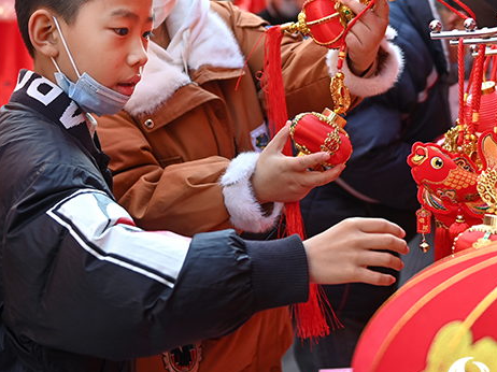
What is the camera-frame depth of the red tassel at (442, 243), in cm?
106.4
